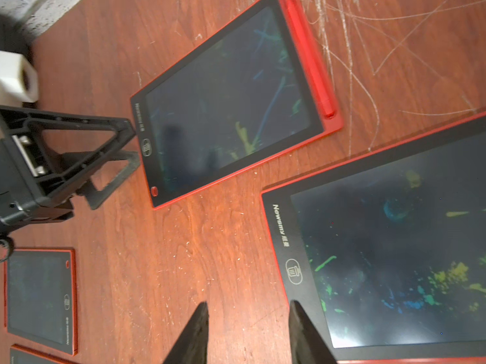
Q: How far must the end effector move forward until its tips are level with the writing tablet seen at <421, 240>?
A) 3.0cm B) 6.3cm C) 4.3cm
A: B)
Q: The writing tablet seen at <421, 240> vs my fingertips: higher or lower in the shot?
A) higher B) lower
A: A)
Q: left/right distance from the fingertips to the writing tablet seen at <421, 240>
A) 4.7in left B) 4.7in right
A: B)
